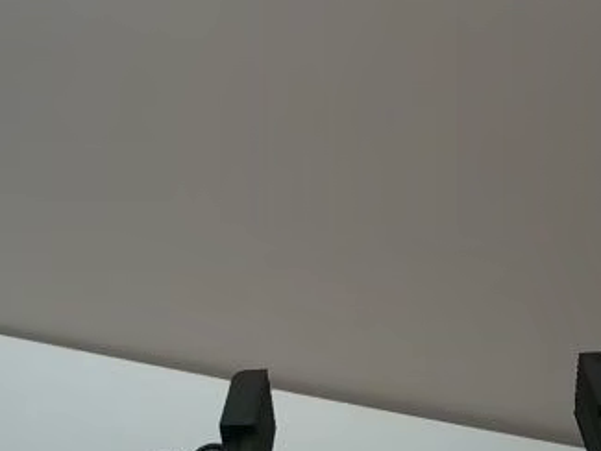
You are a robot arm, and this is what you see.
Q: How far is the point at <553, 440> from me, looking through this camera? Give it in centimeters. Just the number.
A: 43.9
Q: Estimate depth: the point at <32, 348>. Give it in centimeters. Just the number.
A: 55.8
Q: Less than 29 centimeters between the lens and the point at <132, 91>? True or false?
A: False.
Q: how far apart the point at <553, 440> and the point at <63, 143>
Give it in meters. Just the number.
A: 0.359
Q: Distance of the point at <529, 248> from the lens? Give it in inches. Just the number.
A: 15.3
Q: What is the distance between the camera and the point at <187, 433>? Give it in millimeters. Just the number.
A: 467
